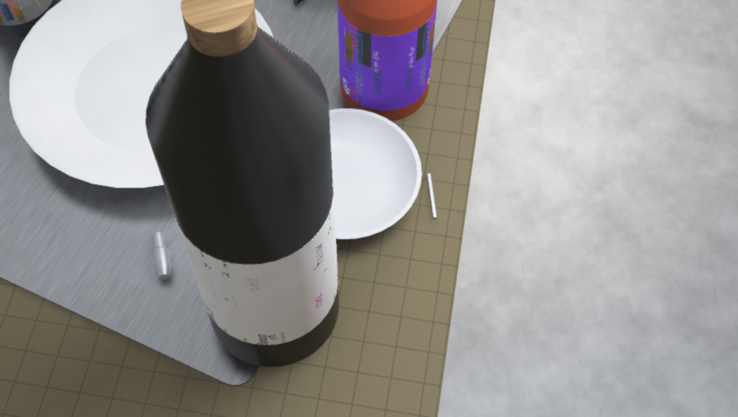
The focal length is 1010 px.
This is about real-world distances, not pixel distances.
The distance of the spot at (305, 370) from the spot at (566, 25) is about 115.5 centimetres.
Between the bottle at (250, 182) and the spot at (375, 61), the distance is 25.9 centimetres.
Of the spot at (287, 149) and the spot at (566, 25), nearest the camera position is the spot at (287, 149).
Of the spot at (305, 337) and the bottle at (250, 182), the one farther from the camera is the spot at (305, 337).
